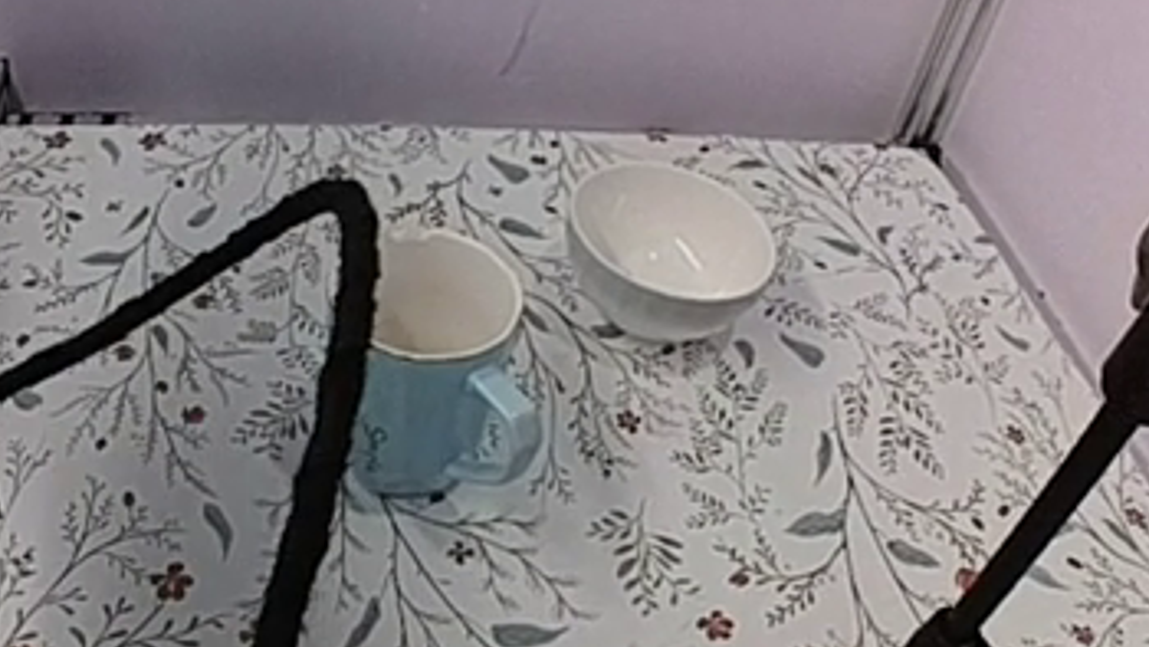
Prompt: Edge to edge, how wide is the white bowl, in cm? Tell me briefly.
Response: roughly 10.9 centimeters

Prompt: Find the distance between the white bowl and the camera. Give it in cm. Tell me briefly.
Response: Around 61.6 centimeters.

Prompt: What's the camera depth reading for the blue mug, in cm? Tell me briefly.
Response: 47.1 centimeters.

